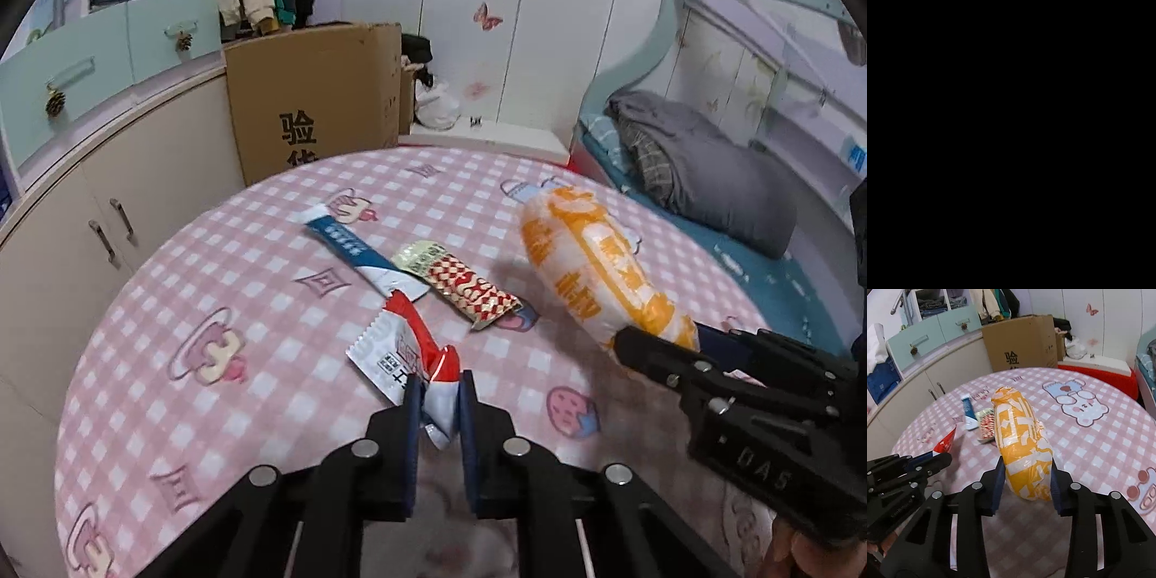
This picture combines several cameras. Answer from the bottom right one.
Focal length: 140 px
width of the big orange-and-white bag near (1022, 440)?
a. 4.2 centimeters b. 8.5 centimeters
a

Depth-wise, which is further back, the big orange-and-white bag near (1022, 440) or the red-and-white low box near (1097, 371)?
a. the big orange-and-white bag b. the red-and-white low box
b

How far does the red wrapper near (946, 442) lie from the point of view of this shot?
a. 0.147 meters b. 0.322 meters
a

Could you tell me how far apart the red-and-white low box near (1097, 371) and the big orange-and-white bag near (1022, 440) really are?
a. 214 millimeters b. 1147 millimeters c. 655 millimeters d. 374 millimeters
b

